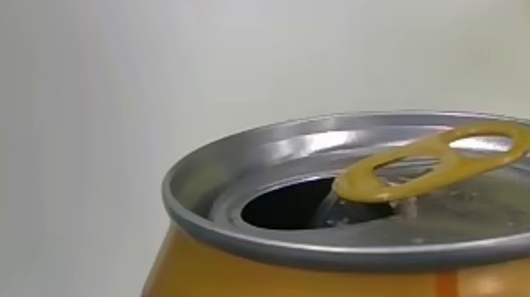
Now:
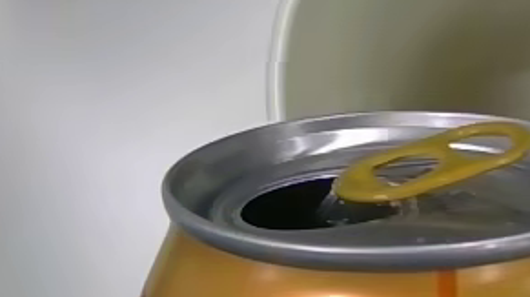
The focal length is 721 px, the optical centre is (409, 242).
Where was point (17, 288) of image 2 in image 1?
[96, 115]
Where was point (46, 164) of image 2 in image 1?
[148, 3]
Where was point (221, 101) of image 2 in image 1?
out of view
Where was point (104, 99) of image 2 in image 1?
out of view
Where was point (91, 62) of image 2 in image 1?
out of view
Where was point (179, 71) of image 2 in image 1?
out of view
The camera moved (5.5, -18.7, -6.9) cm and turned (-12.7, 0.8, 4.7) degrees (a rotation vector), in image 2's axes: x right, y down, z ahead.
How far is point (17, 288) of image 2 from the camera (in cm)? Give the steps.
Same point in image 1: (96, 115)
Lens distortion: too large to triangulate
Estimated depth: about 47.7 cm
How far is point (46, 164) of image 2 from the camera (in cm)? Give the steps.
Same point in image 1: (148, 3)
Lens distortion: small
With the camera's turn undone = (148, 3) rotated by (12.7, -0.8, -4.7) degrees = (81, -167)
Disparity in y = -167 - 164 = -331 px
Pixels from centre = -167 - 242 = -409 px
Depth = (focal length * move down - pixels from centre * move ahead) / disparity = (721 * (-18.7) - (-409) * (-6.9)) / (-331) = (-13482.7 - 2822.1) / (-331) = -16304.8 / (-331) = 49.3 cm
